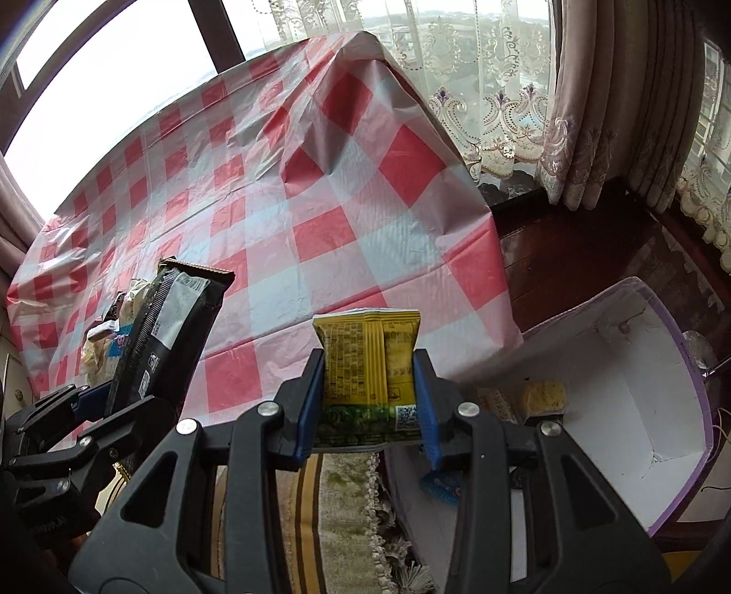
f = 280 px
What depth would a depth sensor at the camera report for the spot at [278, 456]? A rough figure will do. 65mm
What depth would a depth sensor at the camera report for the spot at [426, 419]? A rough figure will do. 81mm
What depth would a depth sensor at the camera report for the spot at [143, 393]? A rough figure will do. 96mm
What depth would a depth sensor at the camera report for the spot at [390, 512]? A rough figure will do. 142mm
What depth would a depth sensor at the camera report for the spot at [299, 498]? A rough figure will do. 123mm
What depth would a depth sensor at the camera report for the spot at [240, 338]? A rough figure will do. 221mm
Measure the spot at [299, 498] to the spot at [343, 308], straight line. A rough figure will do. 142mm
